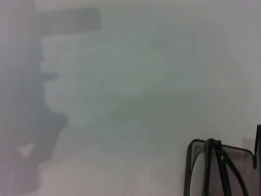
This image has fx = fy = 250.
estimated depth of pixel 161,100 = 28.9 cm
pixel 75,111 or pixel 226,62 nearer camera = Pixel 75,111
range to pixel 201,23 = 35.9 cm
